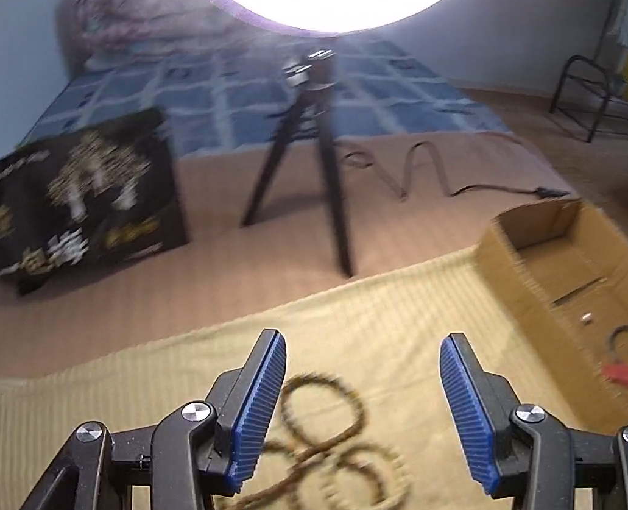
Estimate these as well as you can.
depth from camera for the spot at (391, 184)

It's 467 mm away.

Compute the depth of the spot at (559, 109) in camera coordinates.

Looks like 1661 mm.

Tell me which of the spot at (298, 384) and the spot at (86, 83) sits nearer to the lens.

The spot at (298, 384) is nearer.

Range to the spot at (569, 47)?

Its depth is about 1586 mm.

